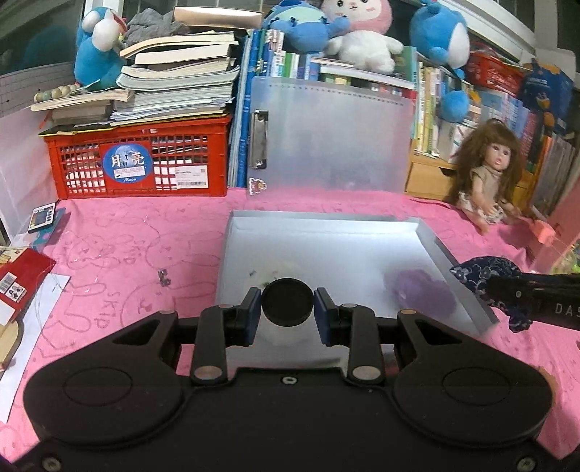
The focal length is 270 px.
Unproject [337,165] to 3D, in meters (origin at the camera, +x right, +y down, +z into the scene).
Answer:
(0.093, -0.120, 0.497)

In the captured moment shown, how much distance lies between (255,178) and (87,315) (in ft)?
1.113

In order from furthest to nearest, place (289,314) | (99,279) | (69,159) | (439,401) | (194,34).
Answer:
1. (69,159)
2. (194,34)
3. (99,279)
4. (289,314)
5. (439,401)

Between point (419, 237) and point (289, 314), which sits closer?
point (289, 314)

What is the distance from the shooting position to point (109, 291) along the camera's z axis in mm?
258

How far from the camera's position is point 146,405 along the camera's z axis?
43mm

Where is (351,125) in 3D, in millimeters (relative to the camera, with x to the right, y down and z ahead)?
(116, -190, 467)

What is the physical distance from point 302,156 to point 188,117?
211mm

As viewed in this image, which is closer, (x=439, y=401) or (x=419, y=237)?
(x=439, y=401)

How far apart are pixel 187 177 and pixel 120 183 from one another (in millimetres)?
140

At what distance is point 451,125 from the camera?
1.695 feet

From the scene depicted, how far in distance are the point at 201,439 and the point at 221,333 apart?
42 millimetres

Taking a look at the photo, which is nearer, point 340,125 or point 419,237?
point 419,237

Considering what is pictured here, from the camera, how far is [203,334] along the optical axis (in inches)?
3.04

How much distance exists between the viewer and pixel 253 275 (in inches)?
11.98

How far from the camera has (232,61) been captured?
38.4 centimetres

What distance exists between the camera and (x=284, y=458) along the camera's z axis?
3.5 cm

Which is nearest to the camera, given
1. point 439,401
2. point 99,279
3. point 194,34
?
point 439,401

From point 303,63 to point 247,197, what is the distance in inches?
10.48

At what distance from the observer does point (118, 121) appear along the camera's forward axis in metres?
0.363

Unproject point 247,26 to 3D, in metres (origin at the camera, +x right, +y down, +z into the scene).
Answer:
(-0.071, -0.346, 0.365)

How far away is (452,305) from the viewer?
288mm

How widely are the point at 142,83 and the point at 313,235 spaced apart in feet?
1.200
